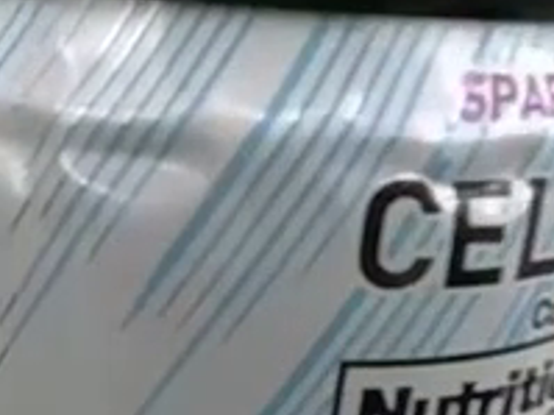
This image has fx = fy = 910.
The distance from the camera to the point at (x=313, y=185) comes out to 6 centimeters.
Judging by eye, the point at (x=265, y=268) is 6 centimeters from the camera.
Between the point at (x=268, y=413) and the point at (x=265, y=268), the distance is 1 centimeter.
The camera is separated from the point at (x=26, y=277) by 6 centimeters.
